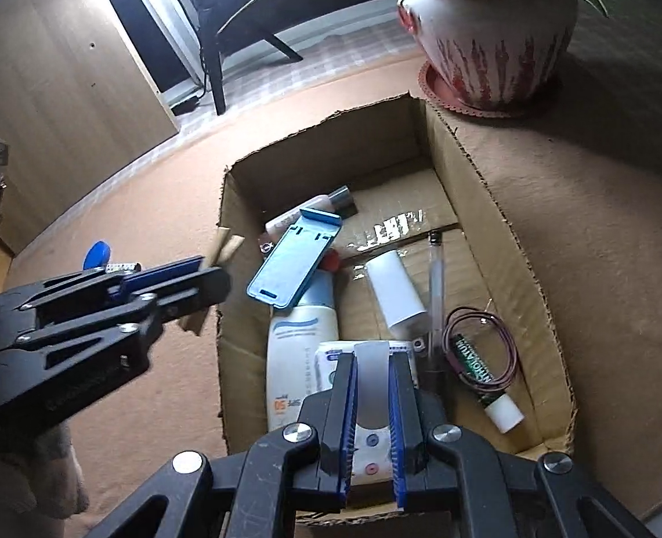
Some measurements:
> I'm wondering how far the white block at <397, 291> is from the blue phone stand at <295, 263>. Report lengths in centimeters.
7.5 cm
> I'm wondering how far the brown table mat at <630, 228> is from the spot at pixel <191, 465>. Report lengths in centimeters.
29.5 cm
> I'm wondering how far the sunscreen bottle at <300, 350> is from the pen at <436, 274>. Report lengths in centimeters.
9.9 cm
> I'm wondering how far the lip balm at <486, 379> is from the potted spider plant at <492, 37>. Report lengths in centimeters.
23.7 cm
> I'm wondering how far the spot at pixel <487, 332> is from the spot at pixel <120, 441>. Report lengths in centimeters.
32.8 cm
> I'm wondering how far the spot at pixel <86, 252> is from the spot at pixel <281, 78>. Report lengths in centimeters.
38.0 cm
